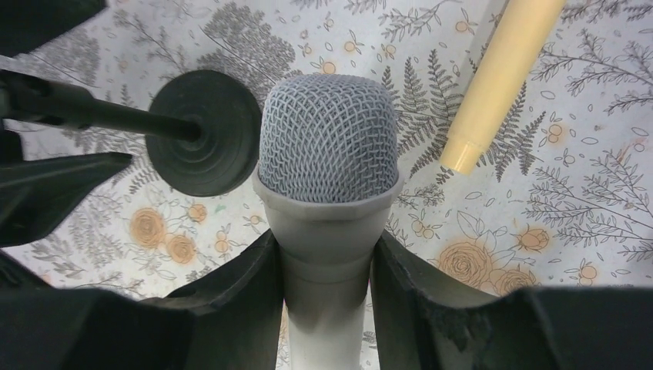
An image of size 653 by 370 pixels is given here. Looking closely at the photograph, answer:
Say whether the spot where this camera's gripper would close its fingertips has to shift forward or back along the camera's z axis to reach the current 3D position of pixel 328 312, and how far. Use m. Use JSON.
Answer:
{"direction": "back", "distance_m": 0.028}

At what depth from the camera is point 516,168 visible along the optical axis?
0.25m

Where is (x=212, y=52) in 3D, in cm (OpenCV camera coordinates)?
(-10.6, -12.4, 29.9)

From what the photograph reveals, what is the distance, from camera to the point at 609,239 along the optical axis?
9.56 inches

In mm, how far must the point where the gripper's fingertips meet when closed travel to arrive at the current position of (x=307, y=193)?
58

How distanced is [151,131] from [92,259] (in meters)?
0.19

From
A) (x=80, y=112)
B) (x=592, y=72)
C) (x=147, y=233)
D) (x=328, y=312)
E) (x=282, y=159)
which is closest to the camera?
(x=282, y=159)

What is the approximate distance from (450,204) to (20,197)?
0.26m

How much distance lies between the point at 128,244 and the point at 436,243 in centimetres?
29.0

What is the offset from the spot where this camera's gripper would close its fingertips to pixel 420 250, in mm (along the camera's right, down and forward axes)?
(74, 31, 121)

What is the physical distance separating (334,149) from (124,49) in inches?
12.77

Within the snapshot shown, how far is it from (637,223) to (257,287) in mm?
285

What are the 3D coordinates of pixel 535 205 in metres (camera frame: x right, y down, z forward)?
(0.157, 0.013, 0.252)

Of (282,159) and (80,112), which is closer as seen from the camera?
(282,159)

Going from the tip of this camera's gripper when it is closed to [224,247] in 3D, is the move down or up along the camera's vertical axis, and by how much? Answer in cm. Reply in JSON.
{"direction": "down", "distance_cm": 3.5}

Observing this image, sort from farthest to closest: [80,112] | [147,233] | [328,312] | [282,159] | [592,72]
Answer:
1. [147,233]
2. [592,72]
3. [80,112]
4. [328,312]
5. [282,159]

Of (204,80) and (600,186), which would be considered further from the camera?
(204,80)

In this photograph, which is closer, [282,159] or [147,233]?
[282,159]

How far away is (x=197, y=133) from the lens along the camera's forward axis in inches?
10.99

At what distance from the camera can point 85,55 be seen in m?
0.33

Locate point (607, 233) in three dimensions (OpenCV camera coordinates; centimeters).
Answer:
(20.5, 3.3, 24.3)

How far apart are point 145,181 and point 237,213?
10.1 centimetres

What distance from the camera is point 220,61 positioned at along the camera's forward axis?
11.74 inches

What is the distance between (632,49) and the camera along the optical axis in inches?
9.26

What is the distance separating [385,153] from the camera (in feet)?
0.32

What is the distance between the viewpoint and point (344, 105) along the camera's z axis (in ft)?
0.30

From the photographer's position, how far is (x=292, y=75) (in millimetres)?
286
